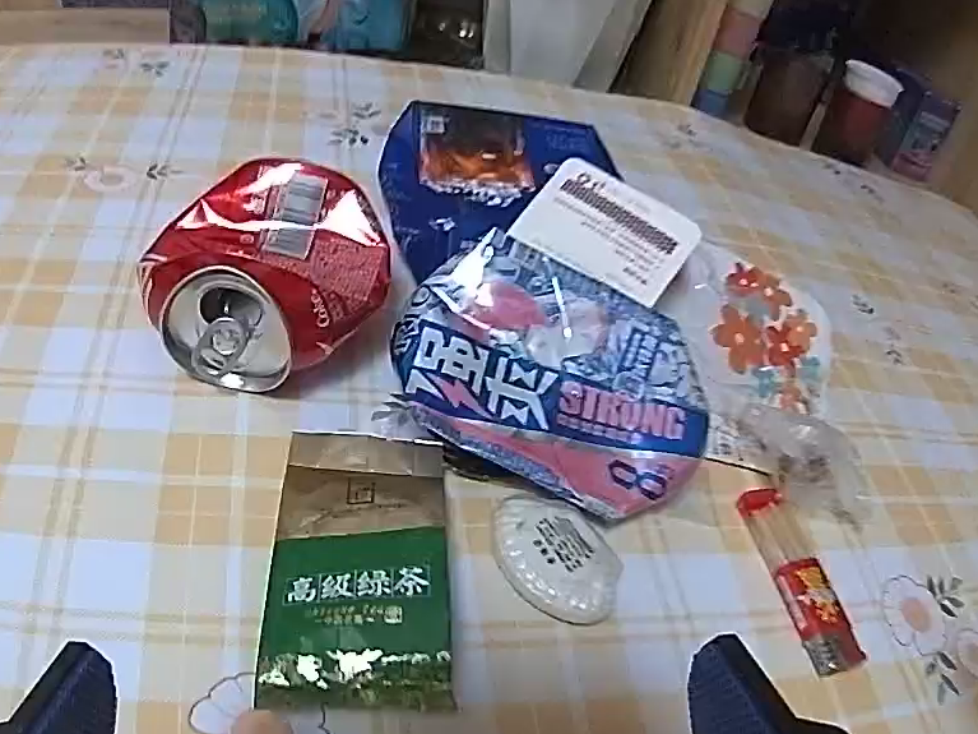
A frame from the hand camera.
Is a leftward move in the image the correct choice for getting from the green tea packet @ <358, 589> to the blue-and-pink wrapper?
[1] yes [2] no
[2] no
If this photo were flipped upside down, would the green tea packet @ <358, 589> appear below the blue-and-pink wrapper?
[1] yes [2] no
[2] no
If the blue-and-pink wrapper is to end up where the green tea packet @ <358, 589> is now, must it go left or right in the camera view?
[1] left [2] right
[1] left
